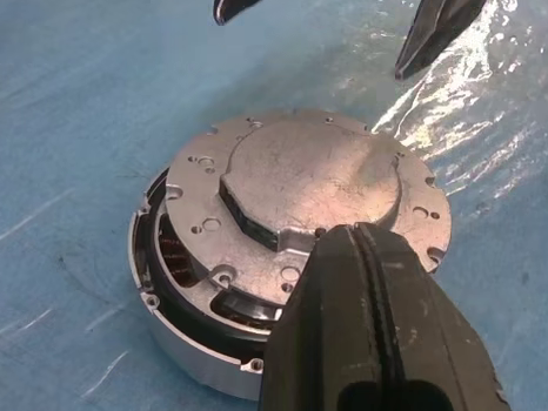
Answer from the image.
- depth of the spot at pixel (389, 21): 31 centimetres
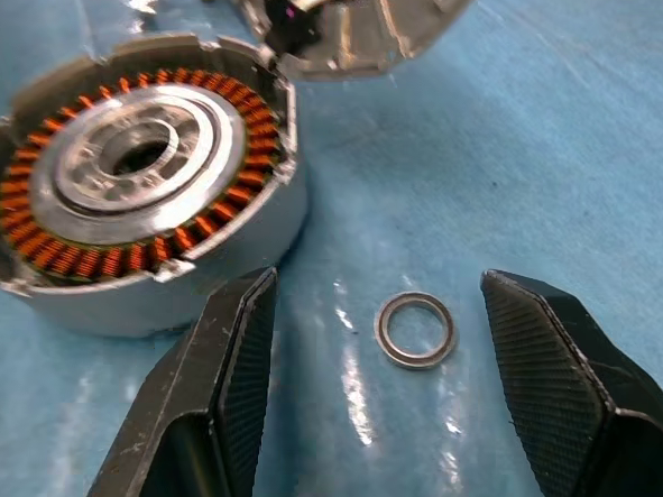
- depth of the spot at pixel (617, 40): 17 centimetres
